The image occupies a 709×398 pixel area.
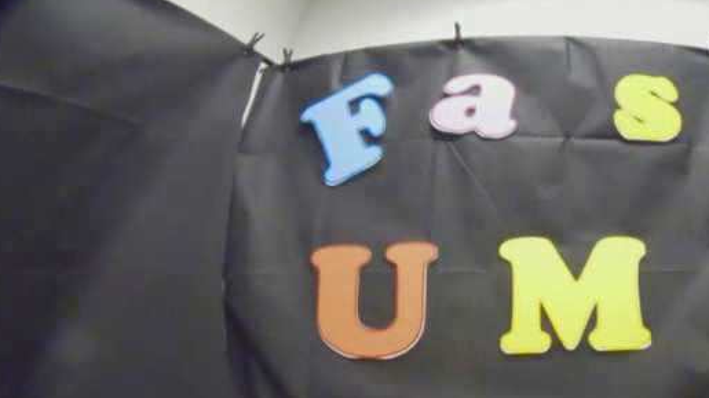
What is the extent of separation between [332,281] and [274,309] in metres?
0.174

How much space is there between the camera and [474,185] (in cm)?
108.9

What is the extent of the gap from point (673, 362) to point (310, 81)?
1.392 m

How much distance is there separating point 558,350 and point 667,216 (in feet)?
1.505

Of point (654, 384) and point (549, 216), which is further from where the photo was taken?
point (549, 216)

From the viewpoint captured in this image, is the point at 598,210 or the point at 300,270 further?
the point at 300,270

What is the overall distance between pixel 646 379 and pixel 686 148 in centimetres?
69.4

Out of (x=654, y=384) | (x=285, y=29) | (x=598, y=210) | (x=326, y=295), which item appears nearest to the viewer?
(x=654, y=384)

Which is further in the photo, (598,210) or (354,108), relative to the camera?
(354,108)

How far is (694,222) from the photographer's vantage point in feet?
2.749

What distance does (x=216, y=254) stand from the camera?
1200 millimetres

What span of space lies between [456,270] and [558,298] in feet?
0.809

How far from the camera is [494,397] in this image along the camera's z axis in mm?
843

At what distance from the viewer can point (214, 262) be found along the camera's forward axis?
3.888 feet

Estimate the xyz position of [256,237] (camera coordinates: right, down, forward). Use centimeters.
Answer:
(-27.0, 10.1, 122.0)

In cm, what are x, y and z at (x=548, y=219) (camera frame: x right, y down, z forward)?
(44.7, 4.7, 98.2)

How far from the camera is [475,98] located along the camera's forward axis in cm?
120.1

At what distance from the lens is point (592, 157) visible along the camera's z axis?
1.009 metres

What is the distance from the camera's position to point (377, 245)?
1115 millimetres

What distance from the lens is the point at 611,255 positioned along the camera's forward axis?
883 millimetres

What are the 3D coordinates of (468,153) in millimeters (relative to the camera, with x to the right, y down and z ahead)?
(281, -135, 1133)

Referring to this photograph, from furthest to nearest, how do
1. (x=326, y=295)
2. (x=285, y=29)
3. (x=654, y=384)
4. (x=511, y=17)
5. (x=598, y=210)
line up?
(x=285, y=29)
(x=511, y=17)
(x=326, y=295)
(x=598, y=210)
(x=654, y=384)

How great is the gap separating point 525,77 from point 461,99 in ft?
0.625
